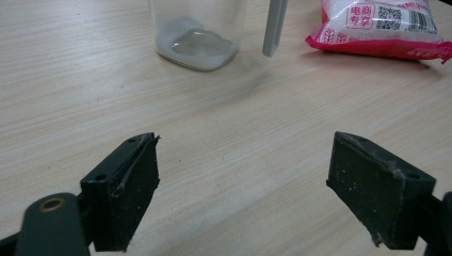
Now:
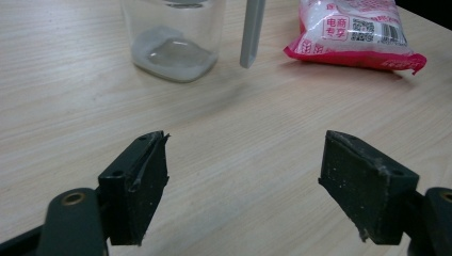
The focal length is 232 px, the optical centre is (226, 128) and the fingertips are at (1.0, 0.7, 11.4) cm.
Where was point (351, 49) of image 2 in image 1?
[376, 38]
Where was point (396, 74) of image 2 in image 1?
[423, 63]
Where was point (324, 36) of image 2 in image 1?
[348, 25]
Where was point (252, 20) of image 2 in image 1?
[277, 9]
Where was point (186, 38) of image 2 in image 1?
[207, 29]
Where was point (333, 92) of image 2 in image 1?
[356, 81]
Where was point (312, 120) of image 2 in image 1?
[335, 108]
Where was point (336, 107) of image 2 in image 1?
[359, 96]
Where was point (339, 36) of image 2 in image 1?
[363, 25]
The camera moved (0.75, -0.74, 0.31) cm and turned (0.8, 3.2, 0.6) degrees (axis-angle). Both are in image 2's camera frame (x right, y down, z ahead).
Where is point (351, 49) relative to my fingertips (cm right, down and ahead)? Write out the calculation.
Same point in image 1: (376, 38)
Lens distortion: small
Without the rotation = (376, 38) rotated by (-0.8, -3.2, -0.6) degrees = (357, 43)
Shift in x = 357 - 351 = 6 px, too small to triangulate
Estimated depth ≈ 23.0 cm
Right of the camera = (x - centre x) * depth / focal length = (351 - 226) * 23.0 / 232 = 12.4 cm
Down from the camera = (y - centre y) * depth / focal length = (49 - 128) * 23.0 / 232 = -7.8 cm
Offset = (right, down, depth) - fingertips = (12.4, -7.8, 23.0) - (1.0, 0.7, 11.4) = (11.4, -8.5, 11.6) cm
Would the fingertips close on that exact spot? no
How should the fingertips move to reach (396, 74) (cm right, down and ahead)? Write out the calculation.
Same point in image 1: (423, 63)
Lens distortion: small
Without the rotation = (423, 63) rotated by (-0.8, -3.2, -0.6) degrees = (400, 67)
Shift in y = 67 - 74 = -7 px, too small to triangulate
Estimated depth ≈ 27.0 cm
Right of the camera ≈ 20.0 cm
Down from the camera ≈ -6.4 cm
Offset = (right, down, depth) - fingertips = (20.0, -6.4, 27.0) - (1.0, 0.7, 11.4) = (19.0, -7.1, 15.6) cm
Would the fingertips close on that exact spot? no
